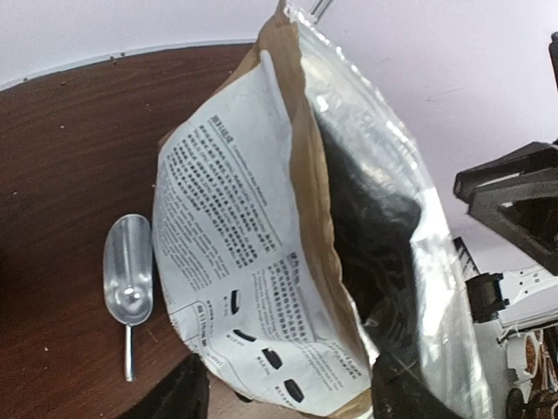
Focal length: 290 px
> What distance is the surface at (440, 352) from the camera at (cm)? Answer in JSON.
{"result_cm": 8.8}
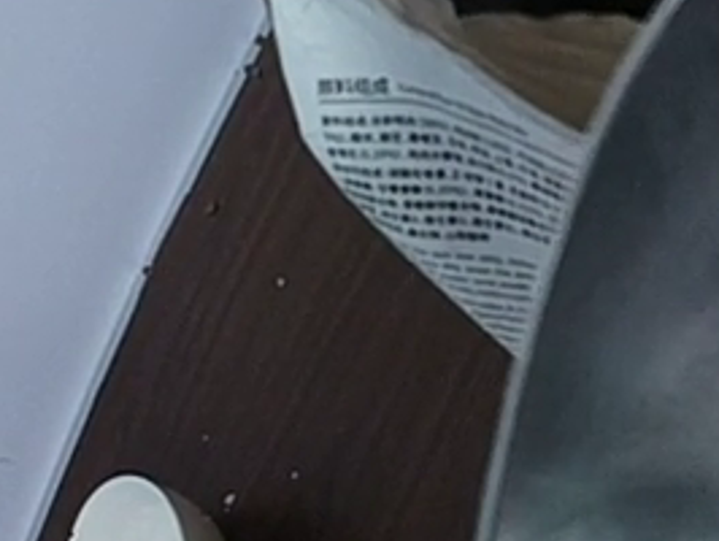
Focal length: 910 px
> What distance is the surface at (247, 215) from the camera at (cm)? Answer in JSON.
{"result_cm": 61.2}
